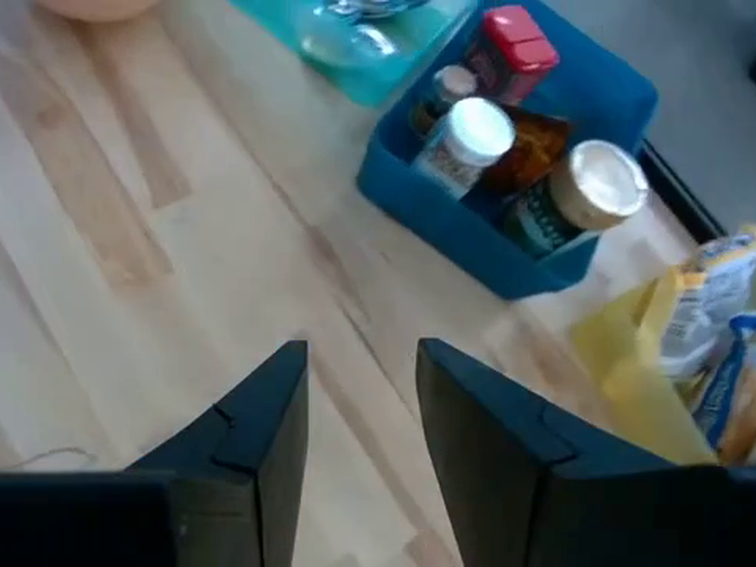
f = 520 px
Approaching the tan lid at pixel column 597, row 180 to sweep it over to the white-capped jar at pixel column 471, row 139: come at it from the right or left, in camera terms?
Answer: right
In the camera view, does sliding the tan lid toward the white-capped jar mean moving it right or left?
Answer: left
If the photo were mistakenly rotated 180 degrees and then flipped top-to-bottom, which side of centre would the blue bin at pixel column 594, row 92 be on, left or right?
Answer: left
